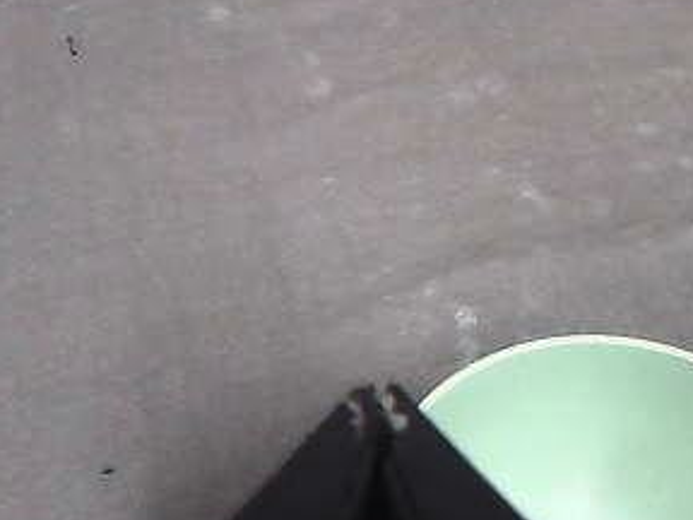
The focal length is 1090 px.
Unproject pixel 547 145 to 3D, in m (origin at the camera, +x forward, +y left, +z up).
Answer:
(0.518, -0.096, 0.055)

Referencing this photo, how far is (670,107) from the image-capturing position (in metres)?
0.536

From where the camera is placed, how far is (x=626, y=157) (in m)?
0.513

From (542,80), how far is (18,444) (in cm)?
30.4

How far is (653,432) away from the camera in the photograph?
36.5 centimetres

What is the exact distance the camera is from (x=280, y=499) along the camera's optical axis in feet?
0.332

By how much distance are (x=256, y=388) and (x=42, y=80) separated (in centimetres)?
21.8

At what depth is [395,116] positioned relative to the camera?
53.2cm

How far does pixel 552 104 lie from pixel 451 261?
0.382 ft

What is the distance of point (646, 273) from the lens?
46.8cm

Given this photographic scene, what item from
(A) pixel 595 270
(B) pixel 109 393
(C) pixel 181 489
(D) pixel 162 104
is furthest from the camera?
(D) pixel 162 104

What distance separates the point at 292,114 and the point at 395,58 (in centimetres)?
6.7

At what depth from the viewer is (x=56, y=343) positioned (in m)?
0.445

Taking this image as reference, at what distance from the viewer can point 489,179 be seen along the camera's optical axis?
0.503m

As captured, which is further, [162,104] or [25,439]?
[162,104]

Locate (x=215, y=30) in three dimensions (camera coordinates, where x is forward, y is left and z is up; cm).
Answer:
(57.6, 7.0, 12.2)

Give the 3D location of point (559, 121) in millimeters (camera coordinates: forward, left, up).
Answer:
(529, -104, 68)

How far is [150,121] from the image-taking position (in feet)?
1.736

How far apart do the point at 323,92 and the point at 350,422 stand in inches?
17.16

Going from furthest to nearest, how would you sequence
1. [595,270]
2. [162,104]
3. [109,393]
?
[162,104], [595,270], [109,393]

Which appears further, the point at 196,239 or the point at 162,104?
the point at 162,104

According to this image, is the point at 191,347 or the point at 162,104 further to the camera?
the point at 162,104

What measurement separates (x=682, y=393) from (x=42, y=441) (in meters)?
0.232
